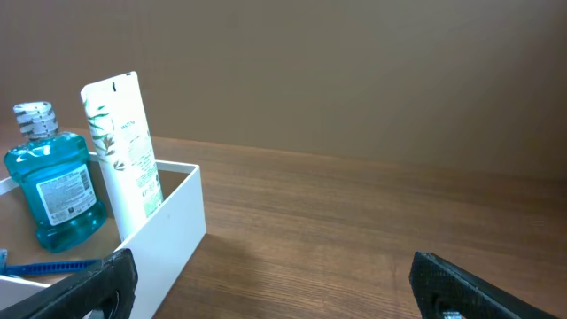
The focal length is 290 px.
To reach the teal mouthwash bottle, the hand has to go left.
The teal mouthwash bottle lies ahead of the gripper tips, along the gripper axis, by 8 inches.
